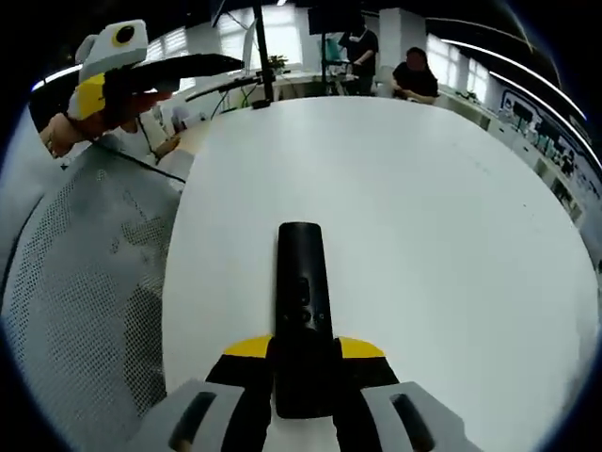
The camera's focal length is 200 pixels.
Operator: Please compute the straight-line distance between pixel <403, 130> and pixel <399, 294>. (in cm) Digits only.
Robot: 40.3
Operator: What is the depth value of pixel <182, 96>, in cm? Digits only.
Robot: 243.7
Operator: Give the depth of pixel <202, 329> relative to the camera. (in cm) Digits only.
Robot: 13.6
